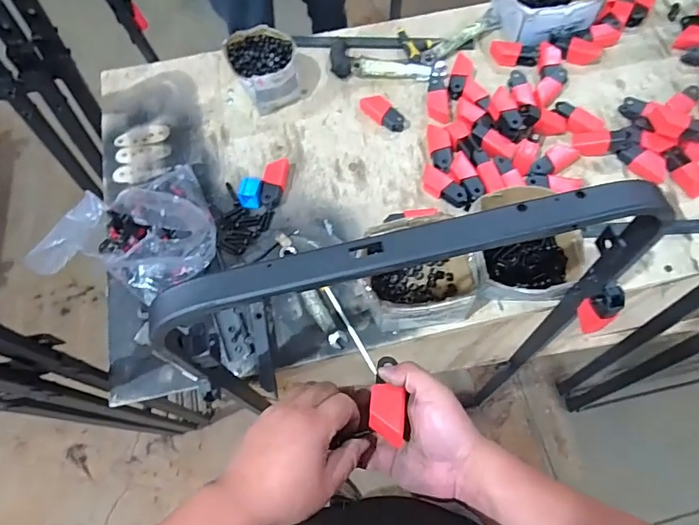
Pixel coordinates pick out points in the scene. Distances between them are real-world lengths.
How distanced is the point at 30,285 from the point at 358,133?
146.8 cm

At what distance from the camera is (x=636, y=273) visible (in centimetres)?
69.7

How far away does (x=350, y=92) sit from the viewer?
2.787ft

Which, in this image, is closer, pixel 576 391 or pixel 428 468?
pixel 428 468

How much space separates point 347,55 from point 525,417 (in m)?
1.140

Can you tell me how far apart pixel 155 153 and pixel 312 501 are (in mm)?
666

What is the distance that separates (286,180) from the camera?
2.536 feet

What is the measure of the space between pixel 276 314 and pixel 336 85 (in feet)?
1.492

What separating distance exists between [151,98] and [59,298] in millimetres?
1047

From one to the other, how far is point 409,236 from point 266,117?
563 mm

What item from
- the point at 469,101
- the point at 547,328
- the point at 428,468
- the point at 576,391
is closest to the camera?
the point at 428,468

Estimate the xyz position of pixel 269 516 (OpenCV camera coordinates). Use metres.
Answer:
(-0.063, 0.202, 0.360)

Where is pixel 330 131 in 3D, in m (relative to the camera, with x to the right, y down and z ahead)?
(-0.034, -0.237, 0.817)

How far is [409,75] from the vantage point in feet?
2.797

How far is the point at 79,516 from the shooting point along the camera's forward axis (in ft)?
4.547

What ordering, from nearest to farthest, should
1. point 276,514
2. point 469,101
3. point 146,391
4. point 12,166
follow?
1. point 276,514
2. point 146,391
3. point 469,101
4. point 12,166

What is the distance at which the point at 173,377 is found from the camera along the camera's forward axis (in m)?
0.660

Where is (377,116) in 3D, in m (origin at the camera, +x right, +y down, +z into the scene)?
(0.051, -0.261, 0.808)

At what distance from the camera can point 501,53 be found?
85.9cm

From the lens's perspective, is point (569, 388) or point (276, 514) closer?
point (276, 514)

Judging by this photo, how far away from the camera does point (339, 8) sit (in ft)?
4.788

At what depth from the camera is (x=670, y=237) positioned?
0.725 metres
